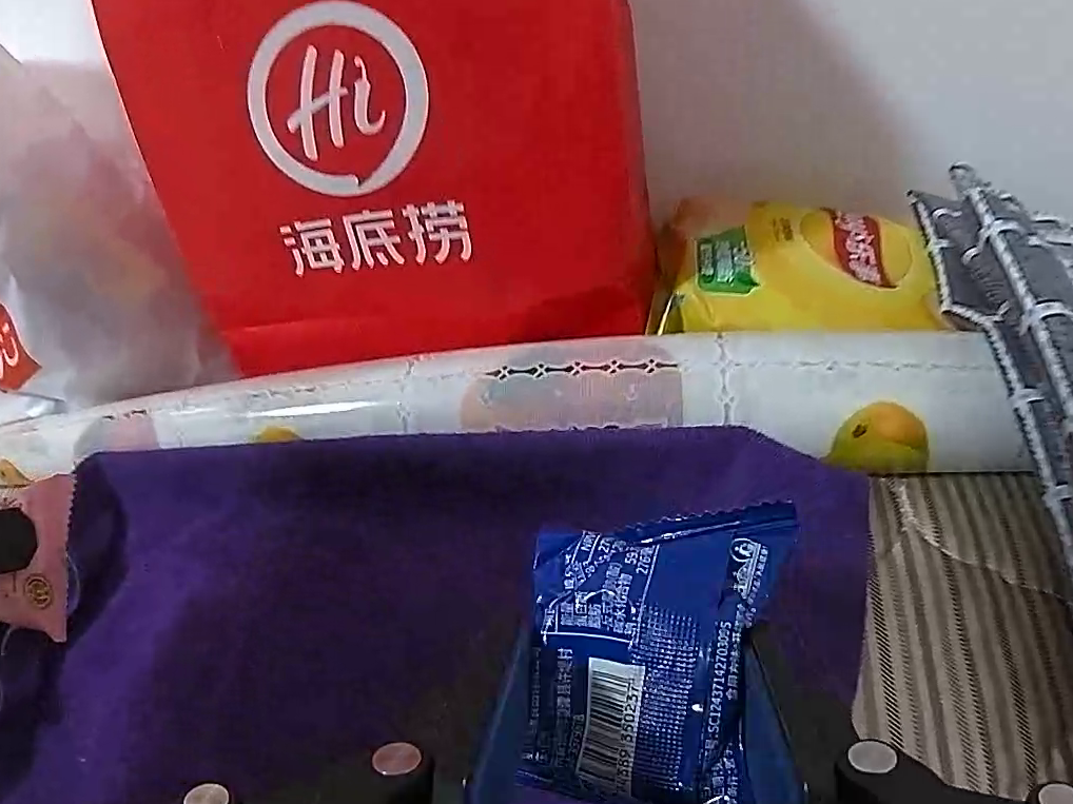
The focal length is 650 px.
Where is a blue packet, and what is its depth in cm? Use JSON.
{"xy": [644, 611], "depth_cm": 11.4}
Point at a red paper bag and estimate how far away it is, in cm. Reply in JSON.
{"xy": [369, 40], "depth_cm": 18.3}
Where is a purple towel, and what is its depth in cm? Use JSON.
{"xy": [270, 602], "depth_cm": 22.6}
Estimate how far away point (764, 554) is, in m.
0.117
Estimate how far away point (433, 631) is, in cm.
21.4
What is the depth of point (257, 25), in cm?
17.4
